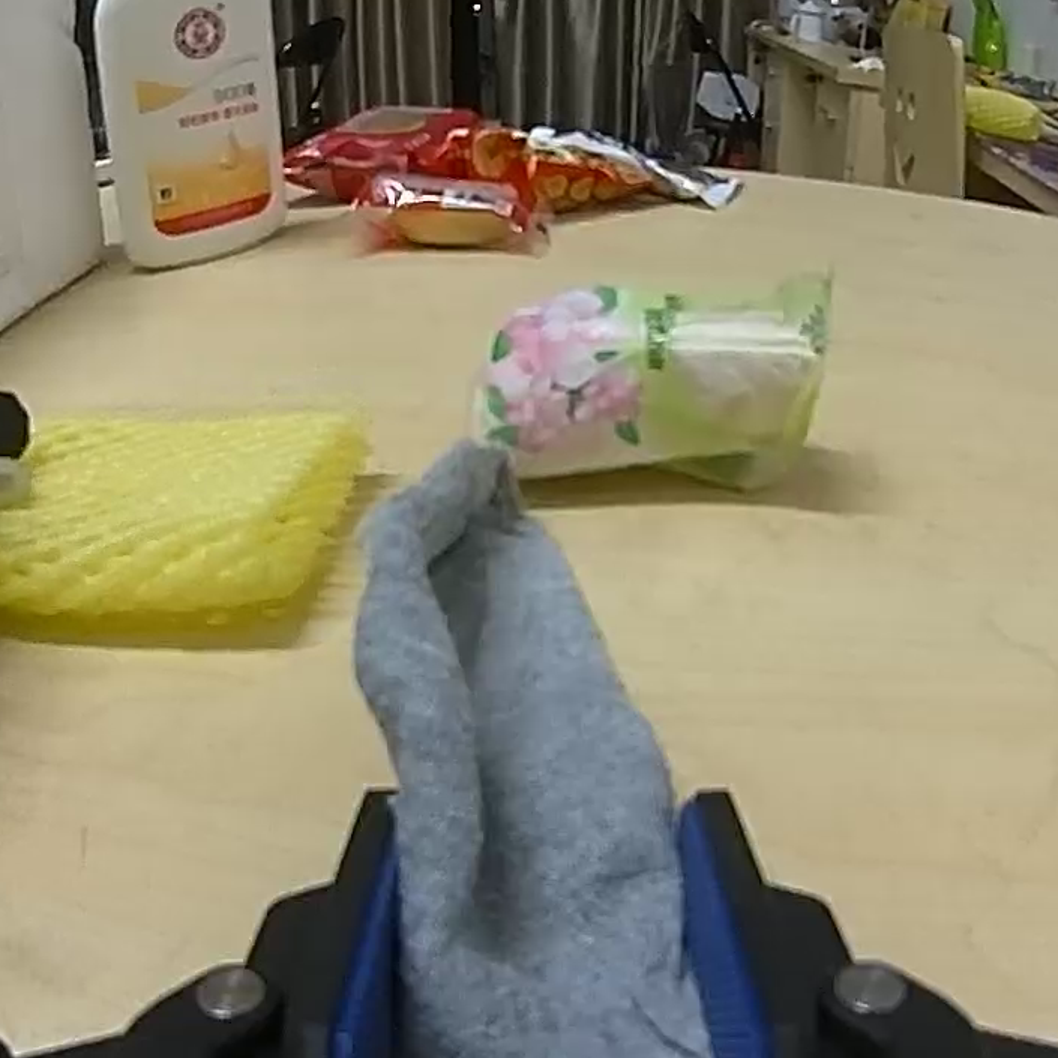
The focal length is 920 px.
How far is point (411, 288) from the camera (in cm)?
32.3
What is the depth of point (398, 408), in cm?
24.4
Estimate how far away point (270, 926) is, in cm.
8.6
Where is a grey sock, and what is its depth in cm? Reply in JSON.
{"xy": [529, 806], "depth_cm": 11.7}
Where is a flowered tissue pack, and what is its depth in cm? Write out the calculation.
Pixel: (652, 378)
Edge pixels: (482, 380), (823, 380)
Size in pixels = 823 - 482 = 341 px
Actual size ≈ 7.2 cm
Depth = focal length · actual size / size in pixels = 920 · 7.2 / 341 = 19.4 cm
